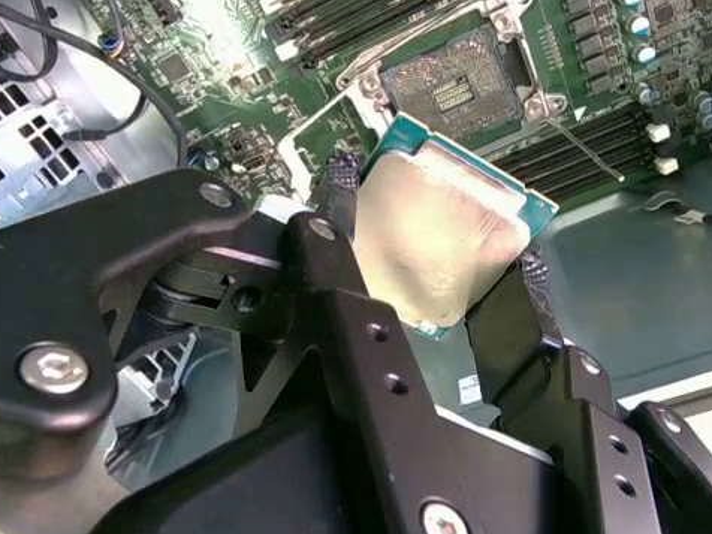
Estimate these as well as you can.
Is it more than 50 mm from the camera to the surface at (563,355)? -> Yes.
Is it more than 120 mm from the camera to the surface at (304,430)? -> No.
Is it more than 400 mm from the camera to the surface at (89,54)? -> No.
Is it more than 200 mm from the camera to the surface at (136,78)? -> Yes.
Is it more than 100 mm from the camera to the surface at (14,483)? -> No.
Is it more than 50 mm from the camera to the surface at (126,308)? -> Yes.
